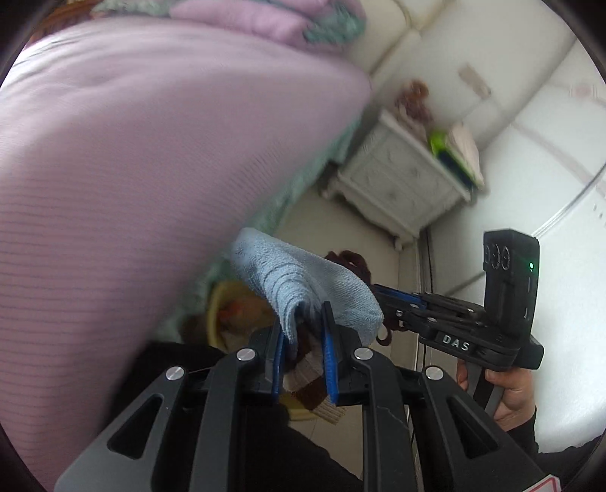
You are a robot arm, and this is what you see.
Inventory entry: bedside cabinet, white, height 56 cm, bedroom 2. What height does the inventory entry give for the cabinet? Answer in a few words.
56 cm
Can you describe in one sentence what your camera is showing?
A gripper is holding a light blue cloth beside a bed with a pink striped cover, with a yellow container below and a white bedside cabinet in the background.
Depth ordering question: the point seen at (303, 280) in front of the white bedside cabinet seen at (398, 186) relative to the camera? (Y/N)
Y.
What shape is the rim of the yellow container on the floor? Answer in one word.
Round
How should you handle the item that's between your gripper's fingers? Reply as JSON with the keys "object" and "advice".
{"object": "light blue cloth", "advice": "Keep a gentle but steady grip on the fabric and lift it clear of nearby items so that it doesn't snag."}
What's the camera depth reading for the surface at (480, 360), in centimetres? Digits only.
11.3
